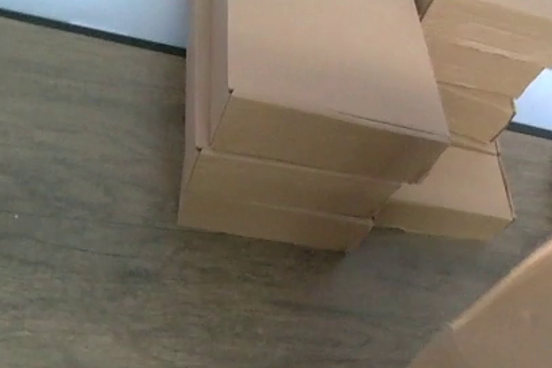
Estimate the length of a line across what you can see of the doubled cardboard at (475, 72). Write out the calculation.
Physical size ≈ 4.1 cm
Opposite edges: (471, 86), (483, 52)
Size in pixels = sqrt((483 - 471)^2 + (86 - 52)^2) = 36 px
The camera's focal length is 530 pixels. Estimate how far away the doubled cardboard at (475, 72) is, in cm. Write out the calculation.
Distance from the camera = focal length * physical size / size in pixels = 530 * 4.1 / 36 = 60.4 cm
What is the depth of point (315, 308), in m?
0.519
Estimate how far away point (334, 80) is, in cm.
40.4
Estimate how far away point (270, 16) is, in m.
0.412
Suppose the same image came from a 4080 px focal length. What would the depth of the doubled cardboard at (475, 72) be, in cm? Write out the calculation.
Distance from the camera = focal length * physical size / size in pixels = 4080 * 4.1 / 36 = 464.7 cm
